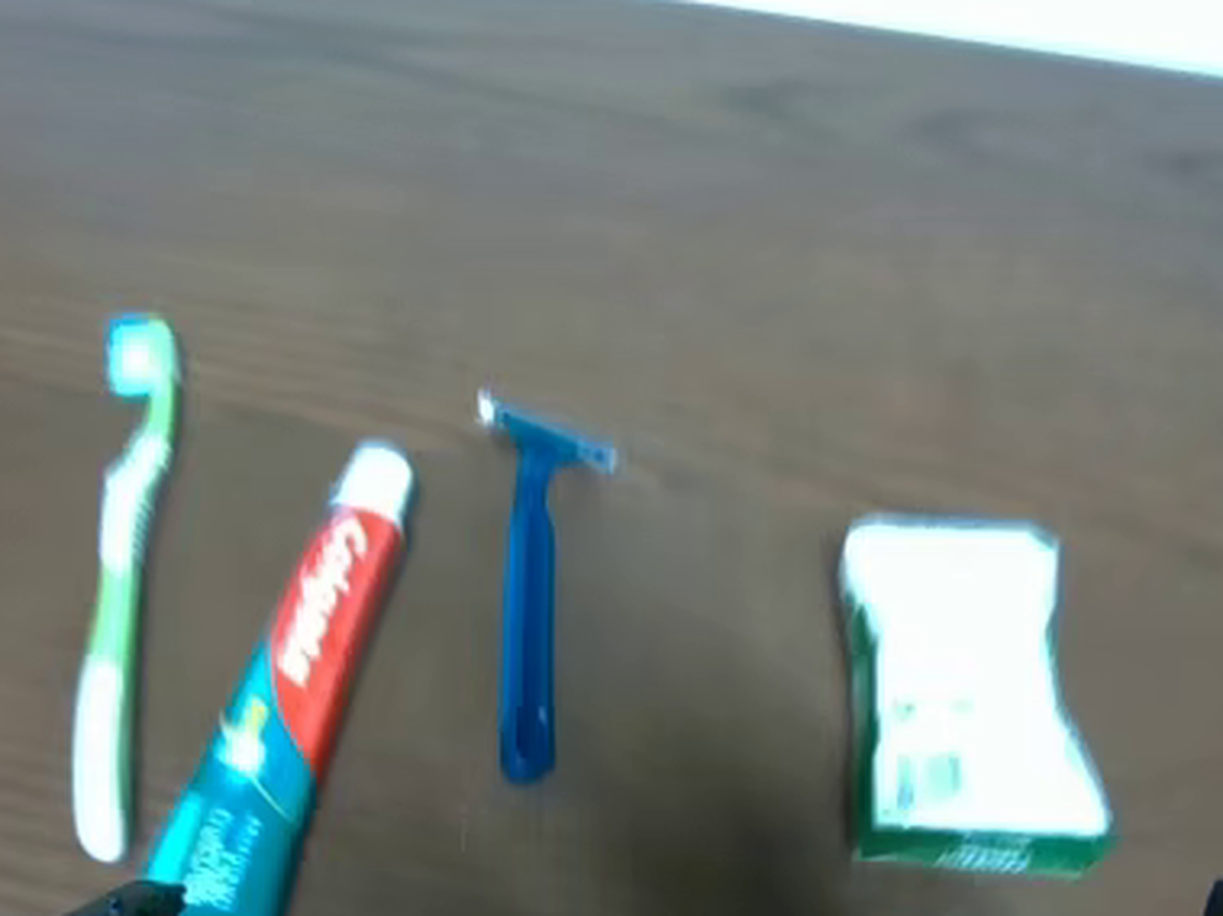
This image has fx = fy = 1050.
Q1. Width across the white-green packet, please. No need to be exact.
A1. I'd estimate 5 cm.

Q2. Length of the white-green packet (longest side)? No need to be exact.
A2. Looks like 9 cm.

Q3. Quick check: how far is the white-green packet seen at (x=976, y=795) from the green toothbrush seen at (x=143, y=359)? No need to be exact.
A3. ~28 cm

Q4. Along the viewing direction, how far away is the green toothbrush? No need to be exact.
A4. Roughly 33 cm from the viewpoint.

